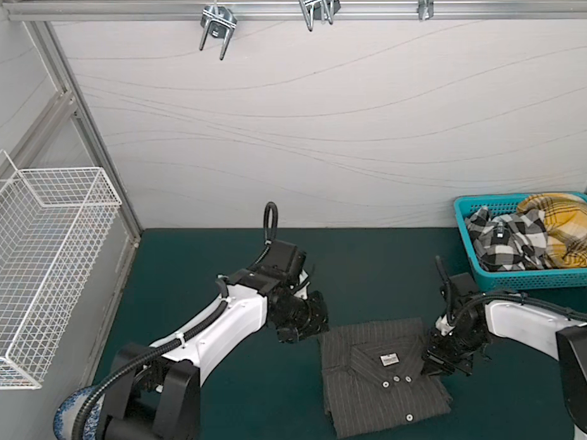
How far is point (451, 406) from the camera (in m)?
0.906
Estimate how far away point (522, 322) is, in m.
0.653
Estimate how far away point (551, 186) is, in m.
1.205
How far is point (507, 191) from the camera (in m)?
1.203
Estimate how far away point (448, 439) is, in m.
0.908
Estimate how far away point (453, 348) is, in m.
0.856
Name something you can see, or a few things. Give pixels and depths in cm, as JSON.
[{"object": "teal plastic basket", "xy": [555, 239], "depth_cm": 110.6}, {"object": "black white plaid shirt", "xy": [517, 240], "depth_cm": 109.1}, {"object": "yellow plaid shirt", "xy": [573, 228], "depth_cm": 109.3}]
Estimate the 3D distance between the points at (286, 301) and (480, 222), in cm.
64.3
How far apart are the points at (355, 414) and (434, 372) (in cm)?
17.2
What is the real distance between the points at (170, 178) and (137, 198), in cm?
11.8
